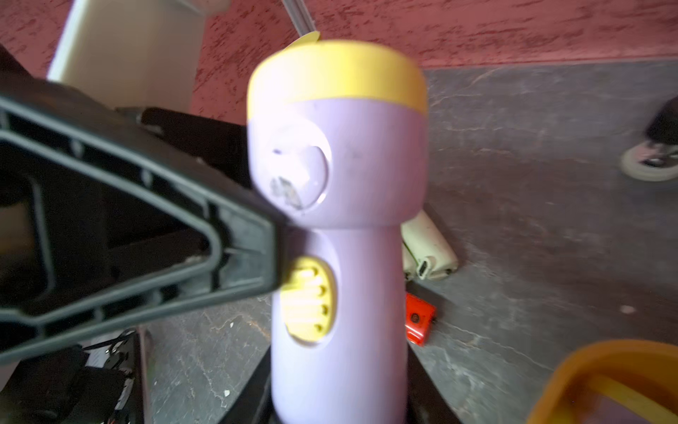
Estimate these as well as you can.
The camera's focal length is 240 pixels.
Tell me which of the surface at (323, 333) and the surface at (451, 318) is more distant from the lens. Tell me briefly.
The surface at (451, 318) is the more distant one.
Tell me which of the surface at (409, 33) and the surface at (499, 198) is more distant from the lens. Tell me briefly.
The surface at (409, 33) is the more distant one.
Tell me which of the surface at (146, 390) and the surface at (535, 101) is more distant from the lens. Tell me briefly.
The surface at (146, 390) is the more distant one.
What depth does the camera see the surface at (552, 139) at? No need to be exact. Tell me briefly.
That's 275 mm.
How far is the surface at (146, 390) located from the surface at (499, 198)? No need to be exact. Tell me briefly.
Close to 555 mm.
